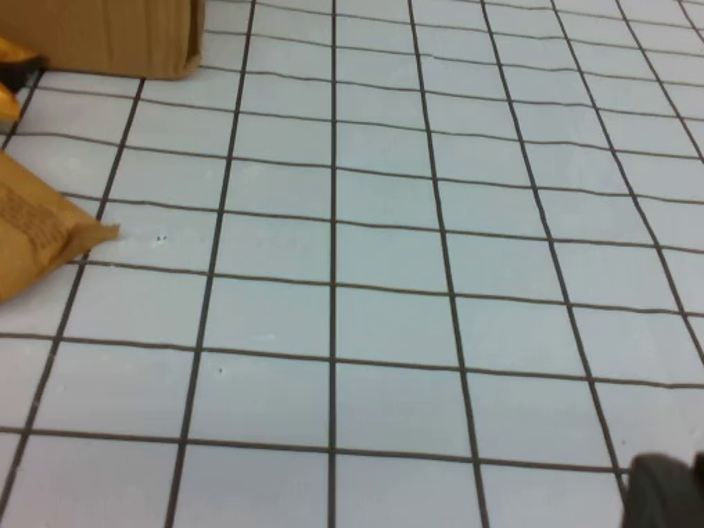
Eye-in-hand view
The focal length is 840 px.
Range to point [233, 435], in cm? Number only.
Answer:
28.1
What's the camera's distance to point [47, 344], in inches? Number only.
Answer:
11.7
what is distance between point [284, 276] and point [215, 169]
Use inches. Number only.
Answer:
2.9
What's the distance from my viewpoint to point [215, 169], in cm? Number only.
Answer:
38.3
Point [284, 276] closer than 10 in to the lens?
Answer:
Nope.
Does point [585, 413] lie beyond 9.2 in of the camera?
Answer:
Yep.
